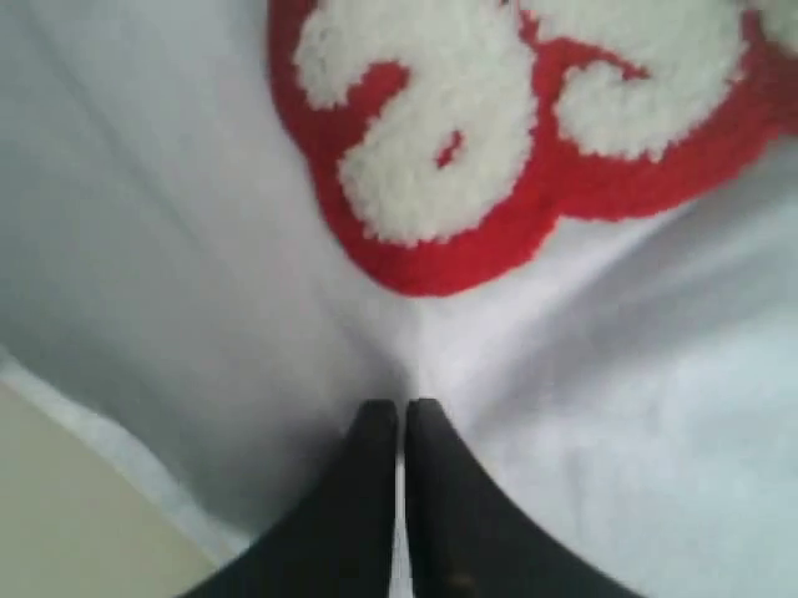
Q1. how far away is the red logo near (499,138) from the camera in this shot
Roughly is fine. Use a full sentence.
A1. The red logo near (499,138) appears at a camera distance of 0.11 meters.

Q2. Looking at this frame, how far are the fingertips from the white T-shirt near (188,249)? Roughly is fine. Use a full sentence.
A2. From the fingertips, the distance to the white T-shirt near (188,249) comes to 0.06 meters.

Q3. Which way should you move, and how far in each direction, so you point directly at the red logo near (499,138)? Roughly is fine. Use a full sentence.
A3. The planar move that aligns the end effector with the red logo near (499,138) is 0.02 meters right and 0.06 meters up.

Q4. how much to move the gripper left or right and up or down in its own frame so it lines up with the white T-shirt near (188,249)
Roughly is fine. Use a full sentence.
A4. The sideways and vertical offset from the gripper's axis to the white T-shirt near (188,249) is 0.04 meters left and 0.04 meters up.

